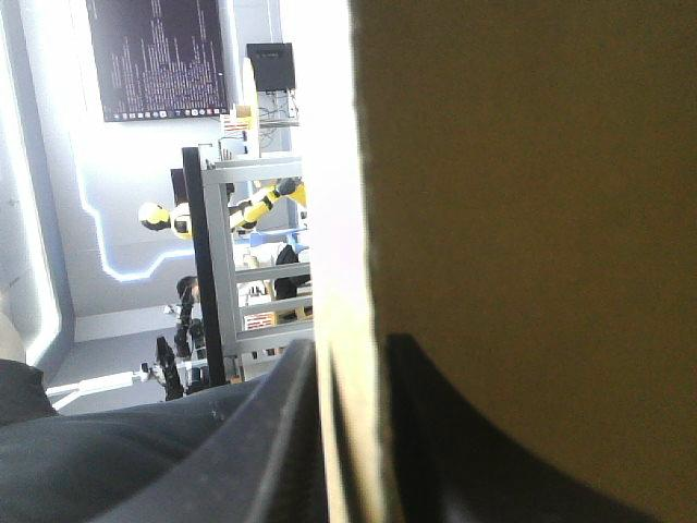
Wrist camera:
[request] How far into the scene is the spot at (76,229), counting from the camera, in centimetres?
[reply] 512.4 cm
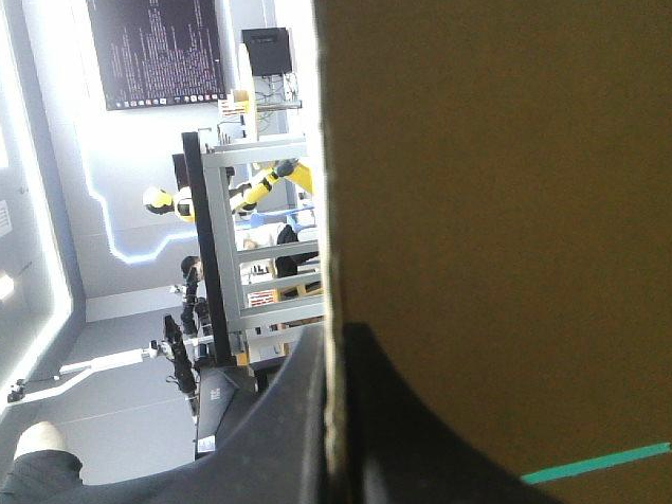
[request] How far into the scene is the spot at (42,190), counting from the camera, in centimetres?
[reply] 477.0 cm
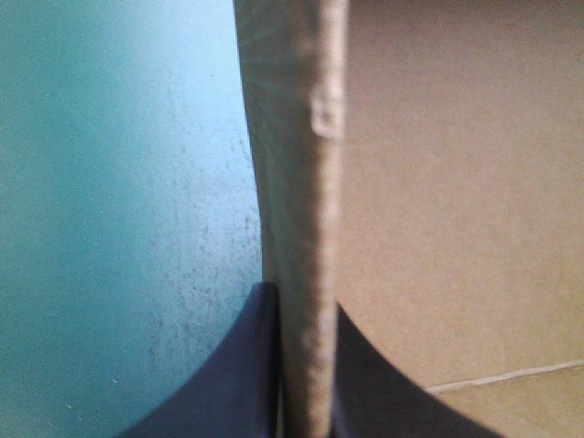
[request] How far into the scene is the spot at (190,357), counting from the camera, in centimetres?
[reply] 27.8 cm
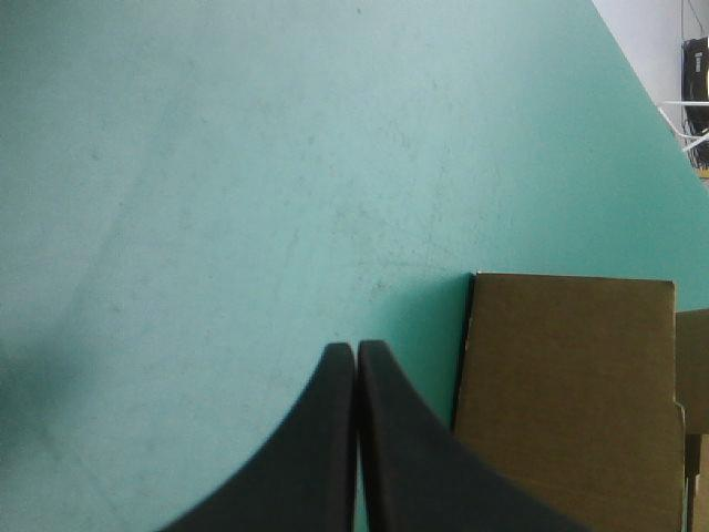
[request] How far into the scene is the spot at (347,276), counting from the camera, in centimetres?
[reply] 22.4 cm
